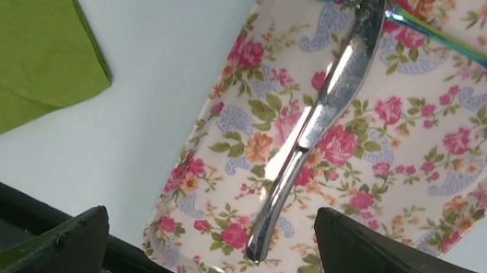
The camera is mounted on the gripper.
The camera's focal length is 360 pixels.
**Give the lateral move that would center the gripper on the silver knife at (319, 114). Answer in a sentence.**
The side-to-side move that centers the gripper on the silver knife at (319, 114) is 7.5 cm to the right.

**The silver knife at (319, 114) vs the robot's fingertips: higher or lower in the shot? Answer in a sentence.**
In the shot, the silver knife at (319, 114) appears higher than the robot's fingertips.

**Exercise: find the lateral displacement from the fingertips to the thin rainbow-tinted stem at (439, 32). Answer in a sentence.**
To be in line with the thin rainbow-tinted stem at (439, 32), the fingertips should slide 14.1 cm to the right.

